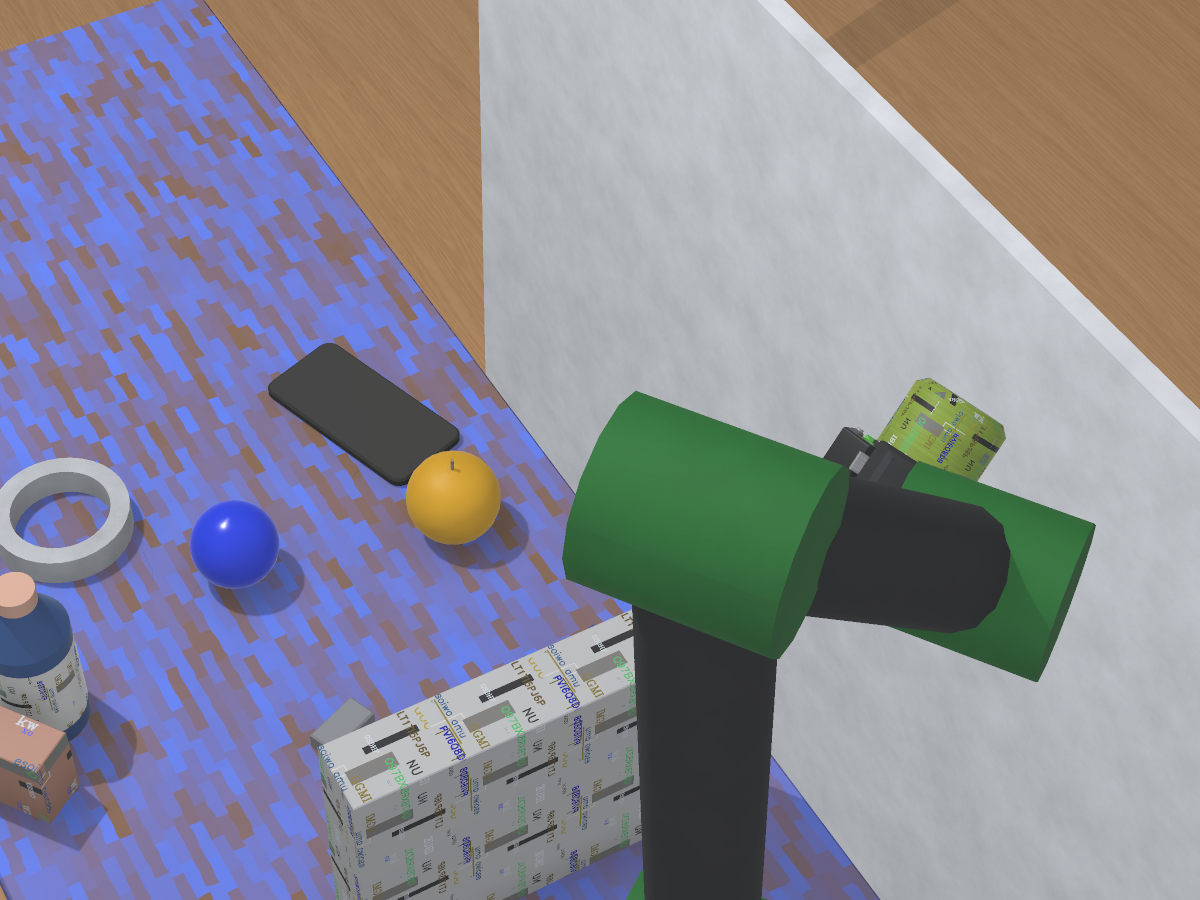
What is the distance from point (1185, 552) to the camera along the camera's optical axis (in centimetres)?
163.3

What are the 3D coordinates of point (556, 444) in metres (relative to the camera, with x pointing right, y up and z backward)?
(-0.052, 0.007, -2.716)

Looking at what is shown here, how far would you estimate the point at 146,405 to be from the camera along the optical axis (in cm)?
183.1

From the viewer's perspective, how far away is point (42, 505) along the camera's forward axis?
5.771 ft

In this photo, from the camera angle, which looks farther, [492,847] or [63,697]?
[63,697]

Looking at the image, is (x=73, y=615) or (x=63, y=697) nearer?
(x=63, y=697)

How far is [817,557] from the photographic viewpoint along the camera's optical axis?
92.5cm

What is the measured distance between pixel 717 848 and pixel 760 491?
0.293m

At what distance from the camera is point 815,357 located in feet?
6.666

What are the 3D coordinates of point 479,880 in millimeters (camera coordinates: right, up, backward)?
(-80, -285, -1494)

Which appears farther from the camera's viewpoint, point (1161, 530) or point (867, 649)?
point (867, 649)

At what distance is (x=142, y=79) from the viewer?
209.9 centimetres

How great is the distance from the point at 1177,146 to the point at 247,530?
2162 millimetres

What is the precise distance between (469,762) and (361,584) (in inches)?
14.09

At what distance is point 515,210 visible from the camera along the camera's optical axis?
2546mm

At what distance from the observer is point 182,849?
1.560 m

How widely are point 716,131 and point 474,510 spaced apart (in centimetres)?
51.3
